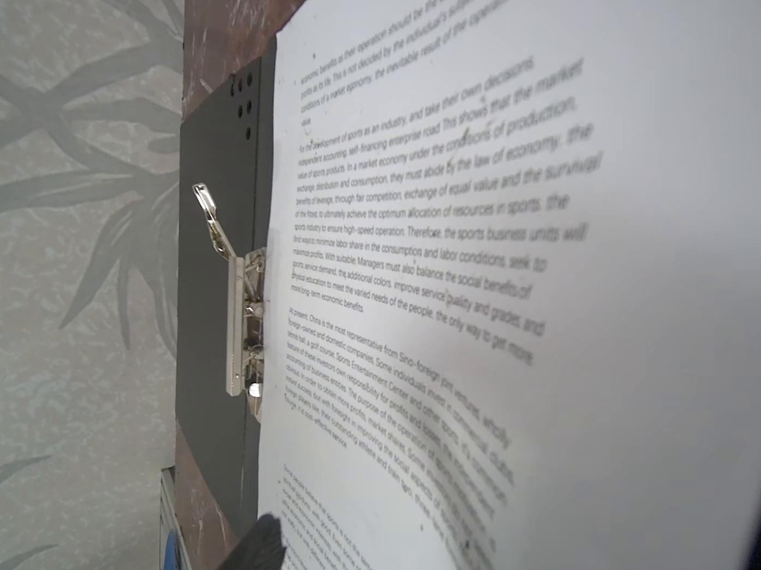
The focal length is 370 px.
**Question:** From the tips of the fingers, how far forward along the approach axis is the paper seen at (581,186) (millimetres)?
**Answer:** Approximately 15 millimetres.

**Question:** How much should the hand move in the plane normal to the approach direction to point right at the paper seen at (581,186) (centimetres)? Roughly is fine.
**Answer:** You'd move 4 centimetres to the right and 8 centimetres up.

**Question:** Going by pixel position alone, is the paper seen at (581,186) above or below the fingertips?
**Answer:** In the 2D image, the paper seen at (581,186) is above the fingertips.

